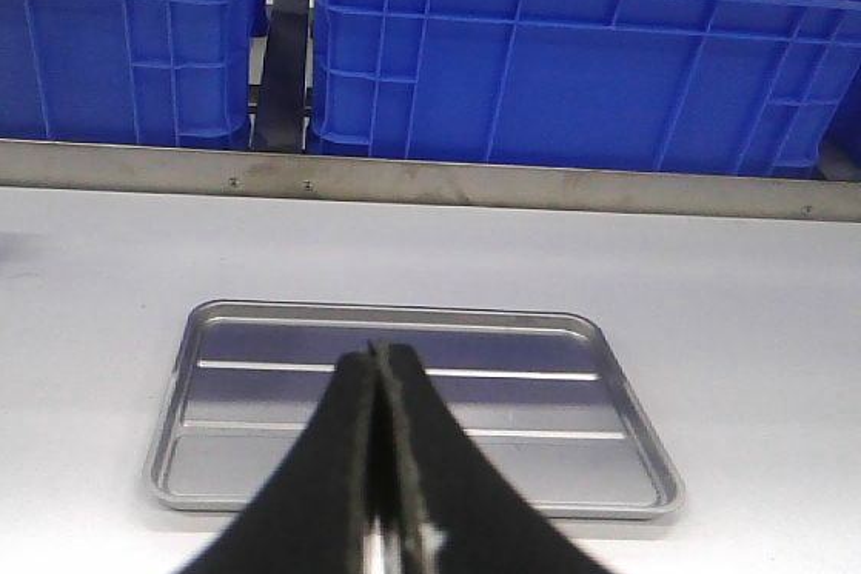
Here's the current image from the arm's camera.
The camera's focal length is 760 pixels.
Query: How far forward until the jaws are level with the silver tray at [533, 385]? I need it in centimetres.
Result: 25.1 centimetres.
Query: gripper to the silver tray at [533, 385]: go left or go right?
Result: Right.
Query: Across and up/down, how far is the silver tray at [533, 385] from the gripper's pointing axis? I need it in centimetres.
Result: 8.7 centimetres to the right / 16.6 centimetres down.
